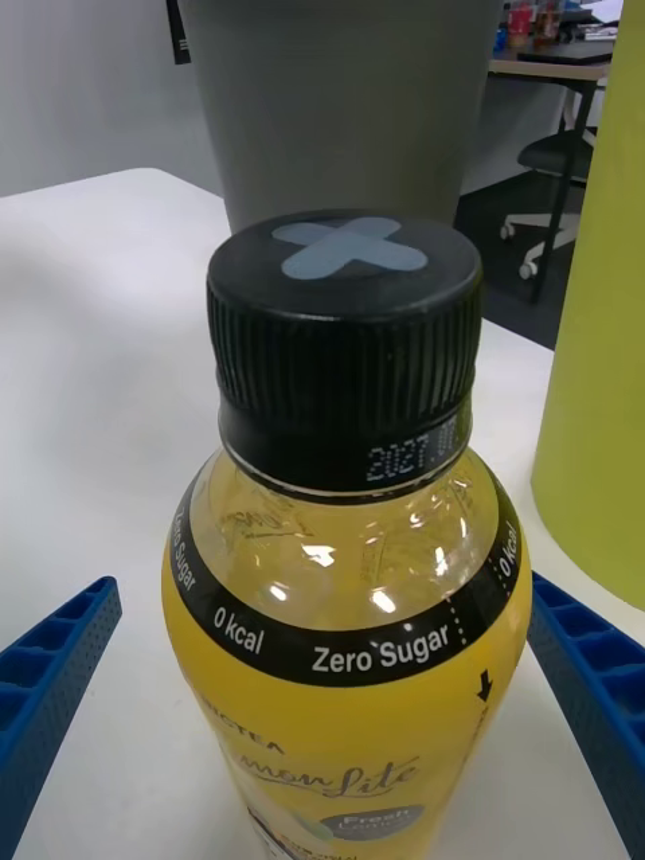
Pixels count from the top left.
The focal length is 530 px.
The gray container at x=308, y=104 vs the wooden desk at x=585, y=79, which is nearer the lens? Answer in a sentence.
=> In this photo, of the gray container at x=308, y=104 and the wooden desk at x=585, y=79, the one closer to the camera is the gray container.
